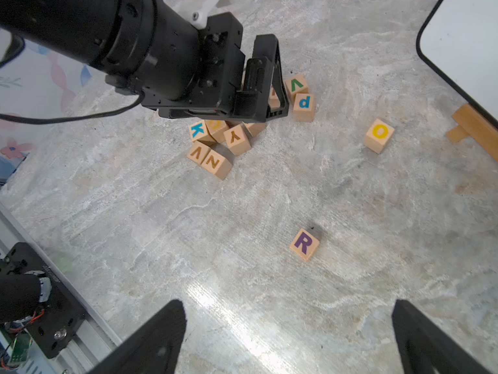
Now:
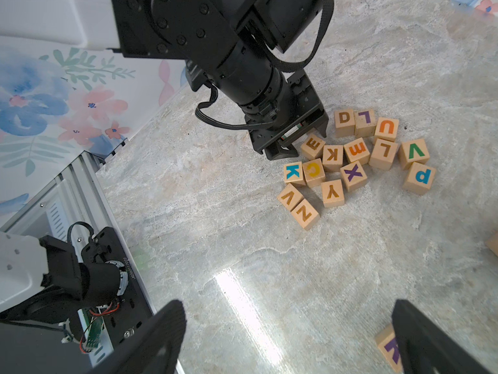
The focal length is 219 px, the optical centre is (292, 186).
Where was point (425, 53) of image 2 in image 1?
[297, 9]
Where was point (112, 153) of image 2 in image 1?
[14, 171]
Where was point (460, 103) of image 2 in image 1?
[330, 42]
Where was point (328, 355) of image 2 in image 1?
[257, 276]
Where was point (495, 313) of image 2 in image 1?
[378, 193]
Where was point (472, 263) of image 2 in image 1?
[356, 162]
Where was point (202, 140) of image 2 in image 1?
[110, 130]
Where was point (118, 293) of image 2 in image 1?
[41, 300]
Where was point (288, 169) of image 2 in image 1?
[193, 129]
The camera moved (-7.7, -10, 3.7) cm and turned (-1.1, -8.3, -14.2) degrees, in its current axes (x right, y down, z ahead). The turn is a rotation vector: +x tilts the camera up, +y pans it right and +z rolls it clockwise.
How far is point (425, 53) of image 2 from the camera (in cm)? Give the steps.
In image 1: (297, 9)
Lens distortion: small, but non-square pixels can throw off triangulation
Depth by eye: about 38.0 cm
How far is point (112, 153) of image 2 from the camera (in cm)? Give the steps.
In image 1: (14, 171)
Lens distortion: small
Without the rotation = (14, 171) rotated by (1.1, 8.3, 14.2) degrees = (94, 115)
Shift in y = 115 - 153 = -38 px
Pixels from centre = 115 - 186 = -71 px
Depth = (focal length * move down - pixels from centre * move ahead) / shift = (219 * (-10) - (-71) * 3.7) / (-38) = (-2190 - (-262.7)) / (-38) = -1927.3 / (-38) = 50.7 cm
